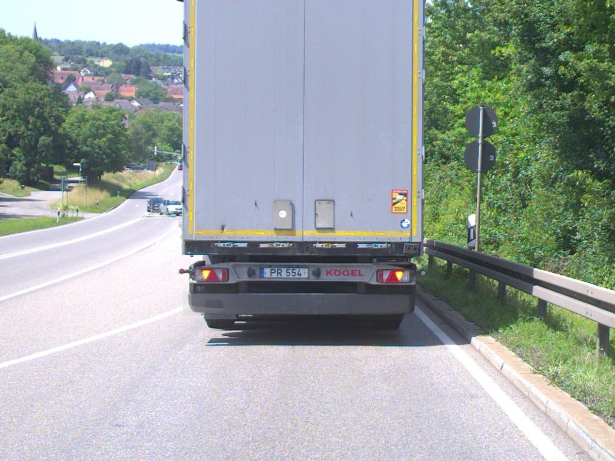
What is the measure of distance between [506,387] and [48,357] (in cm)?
487

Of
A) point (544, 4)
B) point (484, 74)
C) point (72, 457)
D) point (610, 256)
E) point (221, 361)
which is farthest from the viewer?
point (484, 74)

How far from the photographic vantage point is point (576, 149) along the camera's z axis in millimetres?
30734

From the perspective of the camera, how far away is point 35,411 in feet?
39.5

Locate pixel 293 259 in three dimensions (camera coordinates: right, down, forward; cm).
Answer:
(-17, 36, 2080)

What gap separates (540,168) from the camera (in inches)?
1454

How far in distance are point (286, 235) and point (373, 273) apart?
1045 mm

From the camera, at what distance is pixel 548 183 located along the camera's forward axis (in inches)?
1447

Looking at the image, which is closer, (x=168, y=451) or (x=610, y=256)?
(x=168, y=451)

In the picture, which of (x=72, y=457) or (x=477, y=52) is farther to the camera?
(x=477, y=52)

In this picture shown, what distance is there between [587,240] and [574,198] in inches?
90.4

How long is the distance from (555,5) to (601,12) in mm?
3515

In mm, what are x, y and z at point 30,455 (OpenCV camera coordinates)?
(-1652, 1336, 10005)

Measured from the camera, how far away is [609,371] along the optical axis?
13511 mm

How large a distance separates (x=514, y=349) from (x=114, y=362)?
3.92m

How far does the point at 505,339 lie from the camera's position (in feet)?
58.1

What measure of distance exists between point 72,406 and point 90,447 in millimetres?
2238

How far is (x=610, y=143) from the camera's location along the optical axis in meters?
30.4

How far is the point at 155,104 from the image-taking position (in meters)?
17.2

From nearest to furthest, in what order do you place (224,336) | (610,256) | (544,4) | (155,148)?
(155,148) → (224,336) → (610,256) → (544,4)

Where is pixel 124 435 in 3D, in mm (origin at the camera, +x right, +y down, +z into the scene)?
(-1189, 1328, 10896)

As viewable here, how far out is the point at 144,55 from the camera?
17.3 meters
